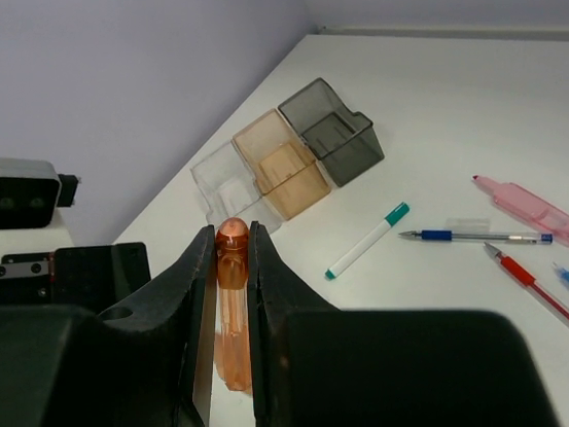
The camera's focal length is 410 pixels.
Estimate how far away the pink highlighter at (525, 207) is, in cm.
41.0
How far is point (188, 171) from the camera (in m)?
0.750
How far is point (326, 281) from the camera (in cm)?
45.7
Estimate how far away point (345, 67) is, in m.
0.702
